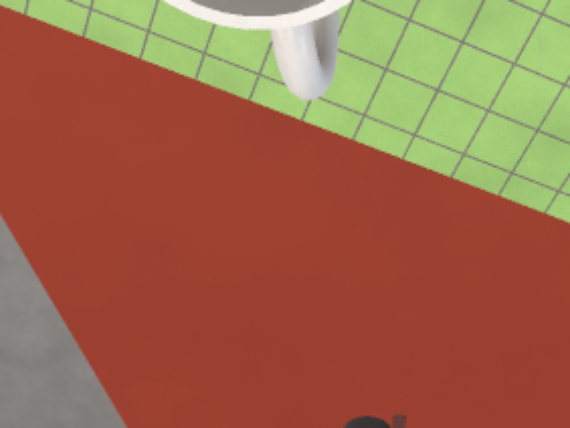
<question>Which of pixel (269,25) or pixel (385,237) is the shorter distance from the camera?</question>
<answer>pixel (269,25)</answer>
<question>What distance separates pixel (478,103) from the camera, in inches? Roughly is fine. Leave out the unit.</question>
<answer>12</answer>
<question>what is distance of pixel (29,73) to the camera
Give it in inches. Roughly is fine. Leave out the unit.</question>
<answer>13</answer>
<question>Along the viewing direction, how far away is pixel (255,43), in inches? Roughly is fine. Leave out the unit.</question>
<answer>12</answer>
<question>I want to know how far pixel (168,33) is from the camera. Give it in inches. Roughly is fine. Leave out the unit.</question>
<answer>12</answer>
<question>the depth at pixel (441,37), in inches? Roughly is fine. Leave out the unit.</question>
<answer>12</answer>
